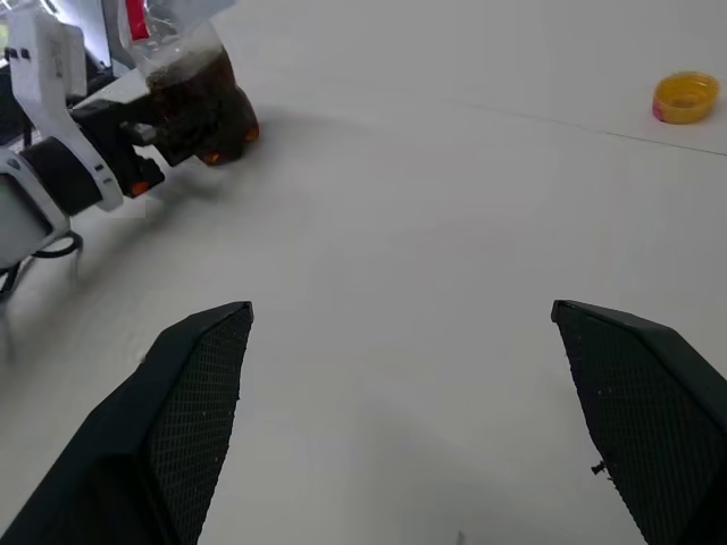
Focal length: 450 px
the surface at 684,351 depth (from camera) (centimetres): 7
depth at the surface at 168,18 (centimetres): 30
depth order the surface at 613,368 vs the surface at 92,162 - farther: surface at 92,162
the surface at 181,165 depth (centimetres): 38
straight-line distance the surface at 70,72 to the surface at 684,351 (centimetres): 33
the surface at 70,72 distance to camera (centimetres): 27
